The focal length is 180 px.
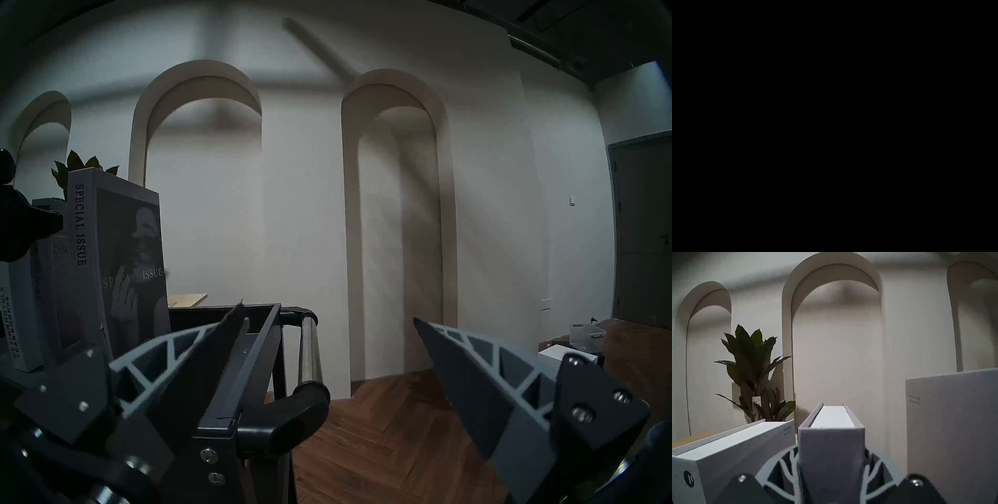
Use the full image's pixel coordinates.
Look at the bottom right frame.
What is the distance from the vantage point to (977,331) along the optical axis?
4.468ft

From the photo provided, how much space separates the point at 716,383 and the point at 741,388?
0.780m

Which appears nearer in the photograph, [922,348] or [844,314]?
[922,348]

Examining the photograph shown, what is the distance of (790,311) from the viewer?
1608 millimetres

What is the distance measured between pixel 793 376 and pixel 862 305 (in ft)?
2.828

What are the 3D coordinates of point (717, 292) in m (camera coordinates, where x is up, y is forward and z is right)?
(0.933, 1.737, -1.238)

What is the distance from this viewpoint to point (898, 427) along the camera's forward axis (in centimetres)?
123.8

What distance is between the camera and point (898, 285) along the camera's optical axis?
1.296m

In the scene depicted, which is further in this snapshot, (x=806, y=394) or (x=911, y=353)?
(x=806, y=394)

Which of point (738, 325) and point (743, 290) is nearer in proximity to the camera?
point (738, 325)

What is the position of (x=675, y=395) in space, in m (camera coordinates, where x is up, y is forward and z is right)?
(-0.154, 1.590, -1.659)

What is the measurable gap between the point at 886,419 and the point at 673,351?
2.188 m

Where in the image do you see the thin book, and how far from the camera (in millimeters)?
(831, 440), 92 millimeters

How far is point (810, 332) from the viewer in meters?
1.575

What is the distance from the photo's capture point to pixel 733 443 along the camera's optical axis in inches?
5.39

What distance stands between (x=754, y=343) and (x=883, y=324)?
96.6 centimetres

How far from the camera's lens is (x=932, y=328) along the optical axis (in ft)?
4.073

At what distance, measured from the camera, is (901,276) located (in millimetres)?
1296
